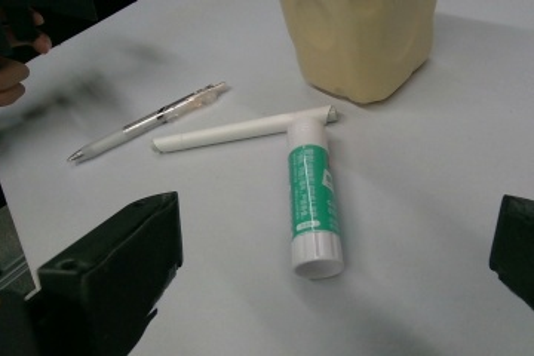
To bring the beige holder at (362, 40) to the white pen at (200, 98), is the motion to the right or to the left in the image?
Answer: left
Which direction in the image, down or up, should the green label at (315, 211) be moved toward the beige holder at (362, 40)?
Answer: up
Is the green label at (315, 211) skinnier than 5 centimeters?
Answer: yes
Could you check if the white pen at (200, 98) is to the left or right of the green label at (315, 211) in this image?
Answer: left
